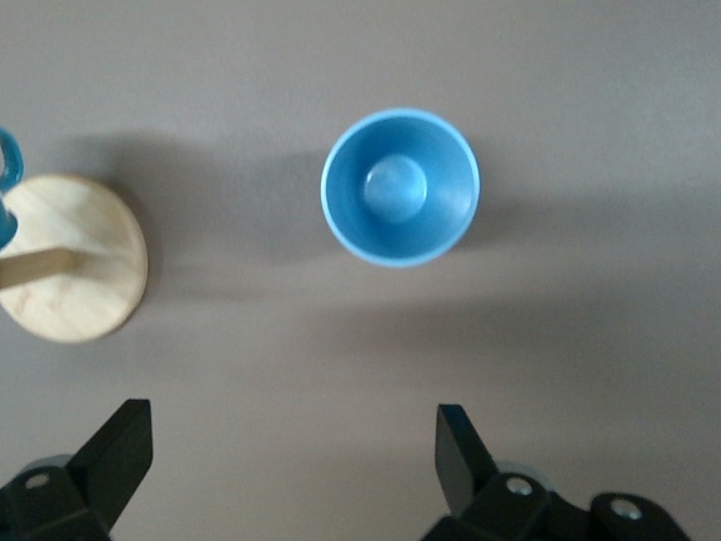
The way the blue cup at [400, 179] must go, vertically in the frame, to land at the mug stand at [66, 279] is down.
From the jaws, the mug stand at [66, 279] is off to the left as seen in the photo.
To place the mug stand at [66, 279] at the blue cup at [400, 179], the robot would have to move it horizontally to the right in the image.
